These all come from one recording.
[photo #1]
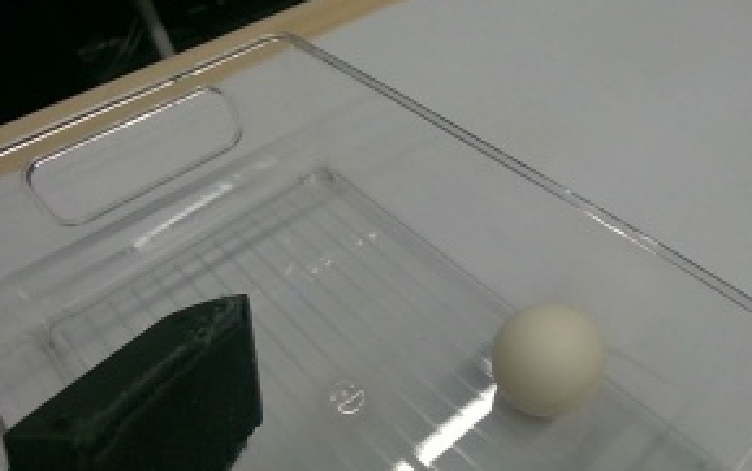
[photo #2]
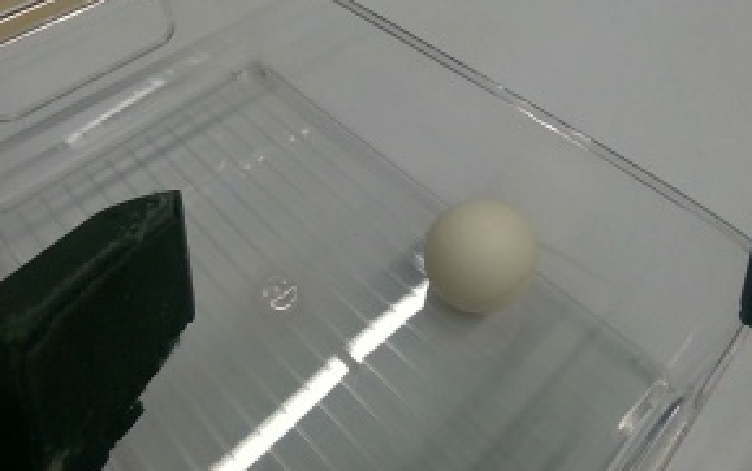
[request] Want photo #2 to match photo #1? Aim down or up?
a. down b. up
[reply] b
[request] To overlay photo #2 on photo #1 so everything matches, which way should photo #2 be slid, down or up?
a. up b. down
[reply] b
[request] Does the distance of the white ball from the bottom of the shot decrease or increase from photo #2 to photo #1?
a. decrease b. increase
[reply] a
